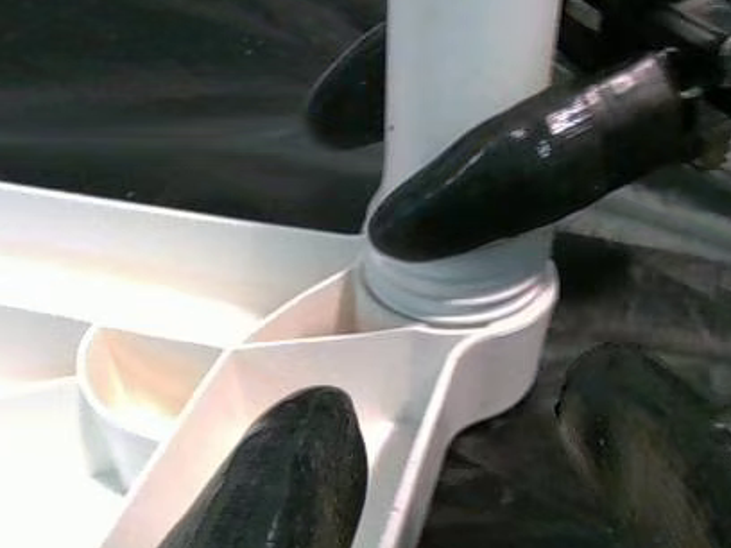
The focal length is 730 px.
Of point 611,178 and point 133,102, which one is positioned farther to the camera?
point 133,102

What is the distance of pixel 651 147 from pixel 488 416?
7.8cm

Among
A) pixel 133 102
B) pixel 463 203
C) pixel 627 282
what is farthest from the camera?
pixel 133 102

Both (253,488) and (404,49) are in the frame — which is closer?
(253,488)

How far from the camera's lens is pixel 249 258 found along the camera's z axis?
21.1cm

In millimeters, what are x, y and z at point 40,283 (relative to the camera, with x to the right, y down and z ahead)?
(-97, 3, 222)

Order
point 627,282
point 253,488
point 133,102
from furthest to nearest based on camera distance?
point 133,102 > point 627,282 > point 253,488

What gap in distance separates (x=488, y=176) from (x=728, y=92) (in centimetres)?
5.8

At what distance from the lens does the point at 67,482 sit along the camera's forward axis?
16.9cm

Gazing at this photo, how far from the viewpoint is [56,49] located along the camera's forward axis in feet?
1.238

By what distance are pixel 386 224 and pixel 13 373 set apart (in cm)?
11.1

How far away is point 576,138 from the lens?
149 millimetres

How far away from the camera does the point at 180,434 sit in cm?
14.6

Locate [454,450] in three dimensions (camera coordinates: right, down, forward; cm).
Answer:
(2.2, 4.5, 18.1)

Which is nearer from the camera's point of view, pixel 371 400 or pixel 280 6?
pixel 371 400

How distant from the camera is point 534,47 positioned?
0.516 ft

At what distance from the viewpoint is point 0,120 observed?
33.4 centimetres

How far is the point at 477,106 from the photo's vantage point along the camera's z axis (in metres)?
0.161

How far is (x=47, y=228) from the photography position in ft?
0.746

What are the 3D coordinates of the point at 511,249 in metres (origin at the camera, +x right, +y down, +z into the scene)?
(0.034, -0.005, 0.171)

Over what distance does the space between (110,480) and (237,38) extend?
0.874 ft

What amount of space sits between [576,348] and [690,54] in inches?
3.70

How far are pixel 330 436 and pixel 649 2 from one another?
0.415ft
